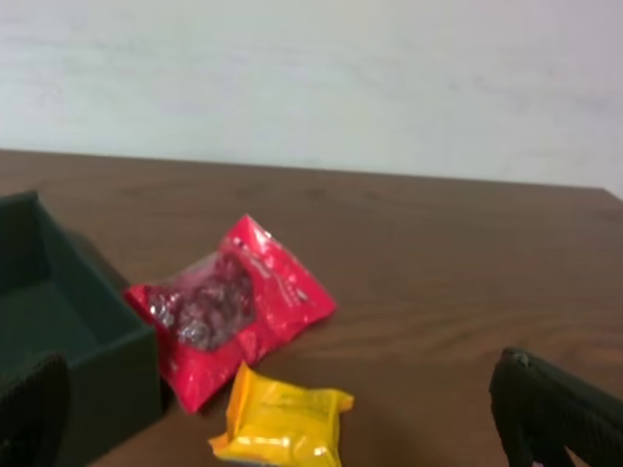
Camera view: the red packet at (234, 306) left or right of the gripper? left
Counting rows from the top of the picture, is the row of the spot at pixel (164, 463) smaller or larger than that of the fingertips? larger
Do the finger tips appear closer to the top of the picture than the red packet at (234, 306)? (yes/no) no
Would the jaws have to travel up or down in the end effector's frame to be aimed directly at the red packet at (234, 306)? down
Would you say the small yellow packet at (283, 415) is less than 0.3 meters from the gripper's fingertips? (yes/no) yes
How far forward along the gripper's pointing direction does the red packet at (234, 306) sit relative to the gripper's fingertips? 19 centimeters
